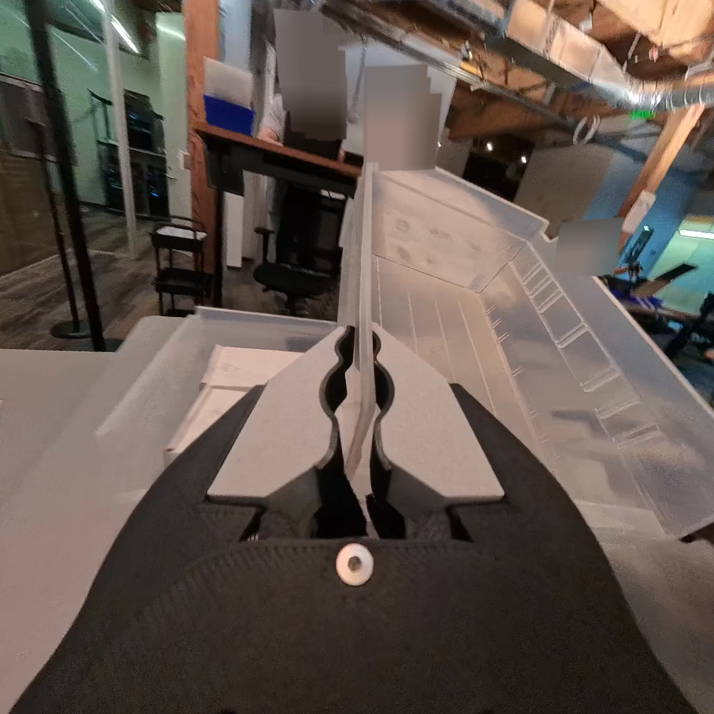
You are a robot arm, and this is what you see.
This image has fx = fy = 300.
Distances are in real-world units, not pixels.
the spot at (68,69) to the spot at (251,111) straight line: 4.1 metres
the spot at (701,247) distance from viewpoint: 4.9 metres
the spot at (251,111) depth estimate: 1.3 metres
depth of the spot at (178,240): 1.7 metres
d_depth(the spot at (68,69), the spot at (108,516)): 3.2 metres
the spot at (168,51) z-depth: 3.2 metres
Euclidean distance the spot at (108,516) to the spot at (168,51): 4.8 metres
